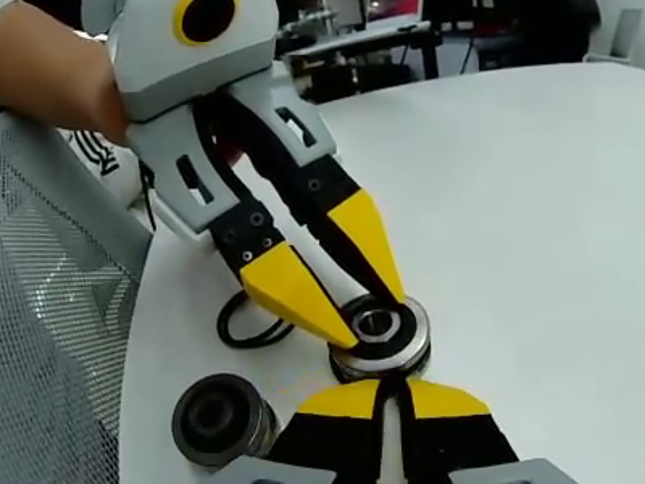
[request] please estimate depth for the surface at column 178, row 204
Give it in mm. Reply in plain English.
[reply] The depth of the surface at column 178, row 204 is 120 mm.
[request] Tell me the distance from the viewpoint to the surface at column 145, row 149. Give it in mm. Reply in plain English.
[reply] The surface at column 145, row 149 appears at a camera distance of 120 mm.
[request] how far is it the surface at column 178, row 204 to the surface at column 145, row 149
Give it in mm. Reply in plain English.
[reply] Measured point to point, the surface at column 178, row 204 and the surface at column 145, row 149 are 27 mm apart.
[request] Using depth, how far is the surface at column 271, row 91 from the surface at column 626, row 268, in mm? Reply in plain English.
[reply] The Euclidean distance from the surface at column 271, row 91 to the surface at column 626, row 268 measures 205 mm.
